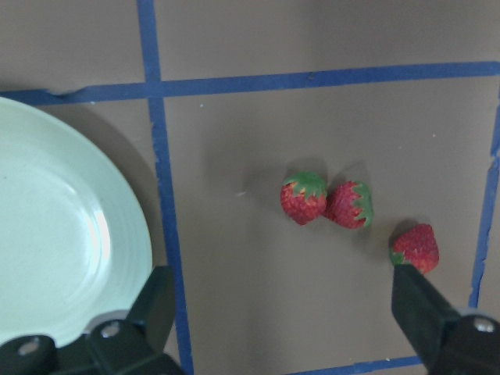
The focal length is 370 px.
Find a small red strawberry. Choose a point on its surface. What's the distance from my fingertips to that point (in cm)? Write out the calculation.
Where the fingertips would meet: pixel (282, 275), depth ~ 15.9 cm
Small red strawberry: pixel (305, 189), depth ~ 23.1 cm
Forward = object depth - fingertip depth = 23.1 - 15.9 = 7.2 cm
Right of the fingertips ~ 1.9 cm
Down from the fingertips ~ -3.7 cm
Total distance = sqrt(forward**2 + right**2 + down**2) = sqrt(7.2**2 + 1.9**2 + (-3.7)**2) = 8.3 cm
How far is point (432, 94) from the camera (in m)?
0.248
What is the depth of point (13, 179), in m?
0.228
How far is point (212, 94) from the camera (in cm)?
23.3
